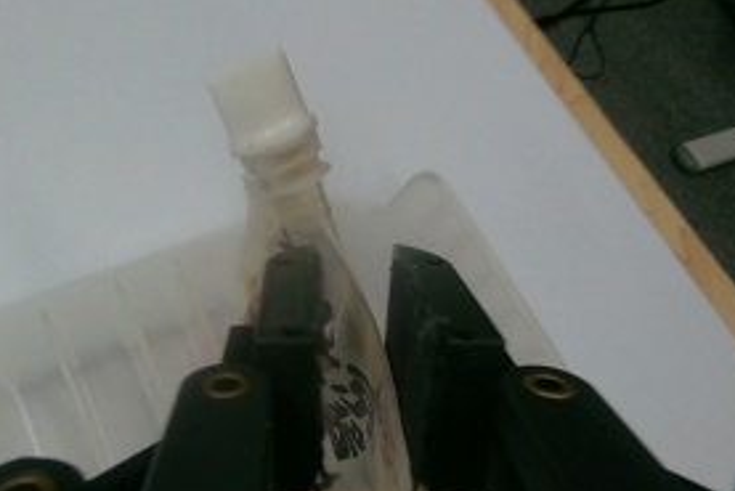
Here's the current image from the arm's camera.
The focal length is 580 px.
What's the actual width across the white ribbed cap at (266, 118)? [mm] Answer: 16 mm
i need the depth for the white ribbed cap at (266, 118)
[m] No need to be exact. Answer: 0.11 m
